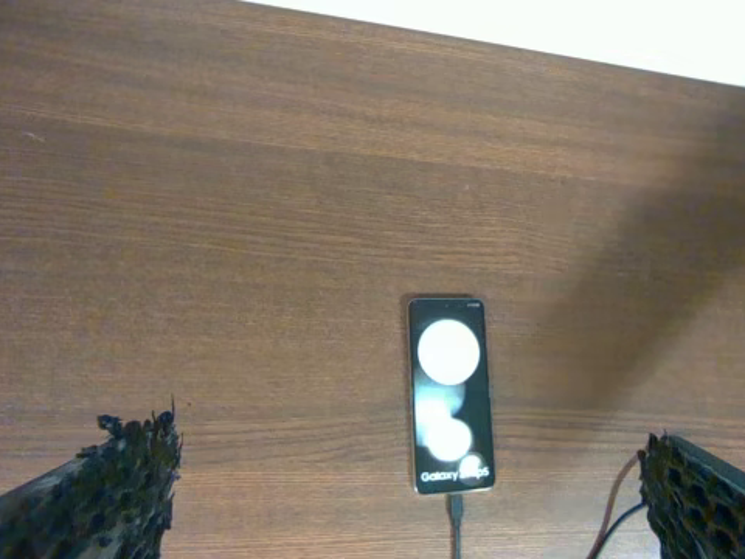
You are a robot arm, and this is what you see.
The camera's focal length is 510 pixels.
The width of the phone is 70 mm.
